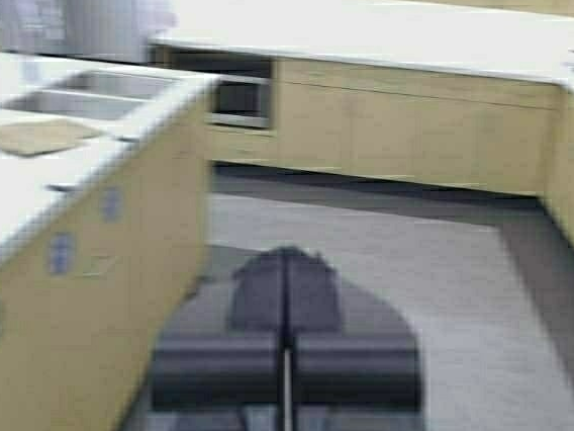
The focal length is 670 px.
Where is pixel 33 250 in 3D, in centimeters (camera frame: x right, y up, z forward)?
(-44.3, -6.1, 117.6)

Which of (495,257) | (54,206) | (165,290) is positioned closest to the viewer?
(54,206)

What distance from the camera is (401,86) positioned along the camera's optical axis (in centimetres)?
374.1

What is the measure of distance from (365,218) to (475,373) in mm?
1416

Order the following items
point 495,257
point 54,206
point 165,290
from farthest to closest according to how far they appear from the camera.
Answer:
point 495,257
point 165,290
point 54,206

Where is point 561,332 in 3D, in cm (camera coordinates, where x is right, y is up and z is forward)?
(109.0, -46.4, 262.9)

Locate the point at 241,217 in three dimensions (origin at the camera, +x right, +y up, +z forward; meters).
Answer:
(-0.236, -0.008, 3.464)

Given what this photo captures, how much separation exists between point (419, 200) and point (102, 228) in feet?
8.805

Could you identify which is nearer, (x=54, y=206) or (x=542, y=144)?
(x=54, y=206)

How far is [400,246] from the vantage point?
10.789 feet

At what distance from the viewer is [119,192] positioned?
5.164 ft

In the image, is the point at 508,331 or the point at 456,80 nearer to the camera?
the point at 508,331

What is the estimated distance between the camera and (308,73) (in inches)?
148.33

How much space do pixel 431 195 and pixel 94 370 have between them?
2.830 metres

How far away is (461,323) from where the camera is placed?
2640 mm

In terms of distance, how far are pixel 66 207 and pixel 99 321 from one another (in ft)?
1.140

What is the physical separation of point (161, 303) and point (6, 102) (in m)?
0.720

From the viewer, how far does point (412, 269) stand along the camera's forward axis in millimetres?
3058

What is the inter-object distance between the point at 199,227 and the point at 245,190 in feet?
4.677

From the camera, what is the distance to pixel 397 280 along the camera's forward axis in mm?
2939

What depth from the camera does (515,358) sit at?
2425 millimetres

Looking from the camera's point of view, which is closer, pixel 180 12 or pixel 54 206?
pixel 54 206

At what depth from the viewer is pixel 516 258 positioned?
326.3 cm
